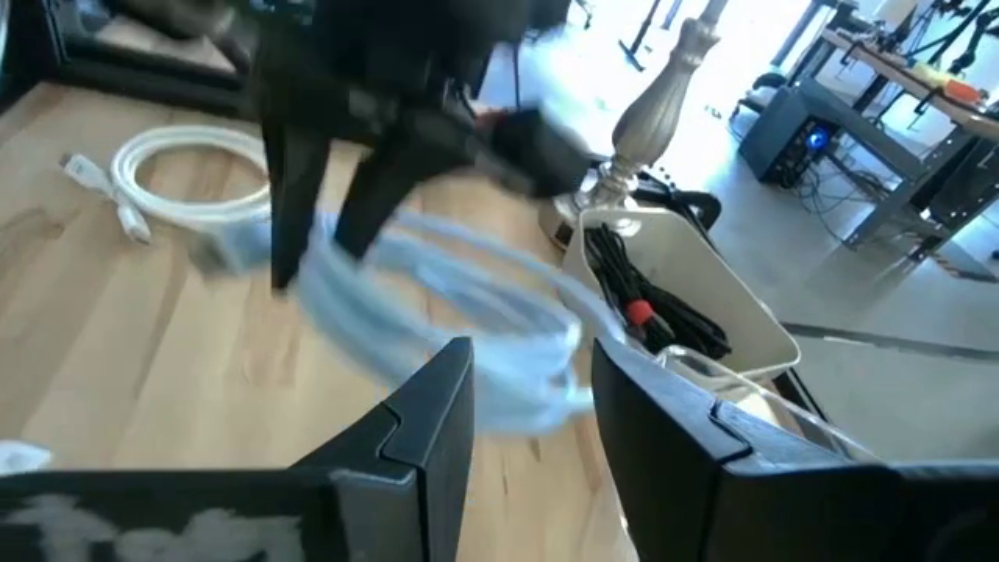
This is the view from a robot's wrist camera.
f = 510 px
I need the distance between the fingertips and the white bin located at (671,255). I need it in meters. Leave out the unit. 0.444
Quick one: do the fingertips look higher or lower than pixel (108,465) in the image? higher
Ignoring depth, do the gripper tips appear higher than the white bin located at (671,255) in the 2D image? no
